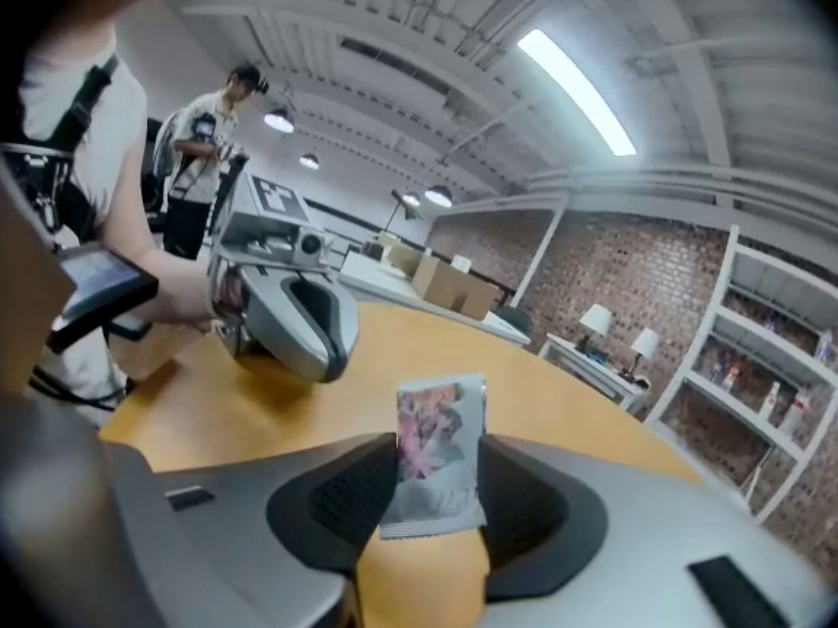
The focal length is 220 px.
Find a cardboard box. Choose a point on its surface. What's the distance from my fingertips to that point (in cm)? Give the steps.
Where the fingertips would meet: at (425, 425), depth ≈ 10.7 cm
Cardboard box: at (439, 284), depth ≈ 64.9 cm
Ahead = object depth - fingertip depth = 64.9 - 10.7 = 54.2 cm
Right of the fingertips ≈ 0.9 cm
Down from the fingertips ≈ -16.6 cm
Distance = √(ahead² + right² + down²) = √(54.2² + 0.9² + (-16.6)²) = 56.7 cm
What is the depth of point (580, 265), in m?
2.20
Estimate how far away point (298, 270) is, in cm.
16.0
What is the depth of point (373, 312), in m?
0.43
